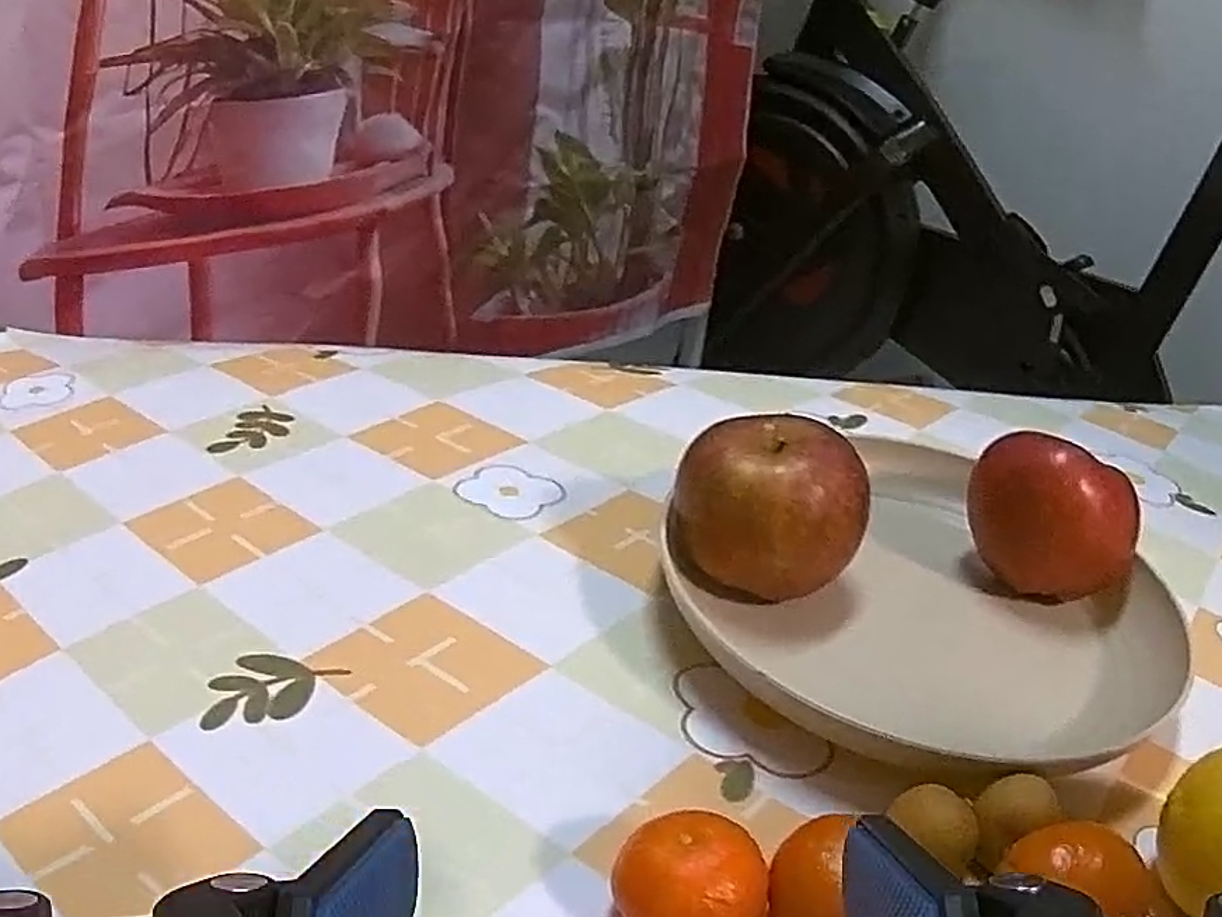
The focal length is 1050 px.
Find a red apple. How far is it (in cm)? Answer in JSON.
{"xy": [774, 495], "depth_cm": 33.0}
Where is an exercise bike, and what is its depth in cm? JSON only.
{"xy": [828, 268], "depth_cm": 141.1}
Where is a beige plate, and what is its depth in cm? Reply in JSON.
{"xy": [914, 659], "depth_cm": 34.6}
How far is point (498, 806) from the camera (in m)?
0.28
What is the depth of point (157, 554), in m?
0.35
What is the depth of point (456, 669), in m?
0.32
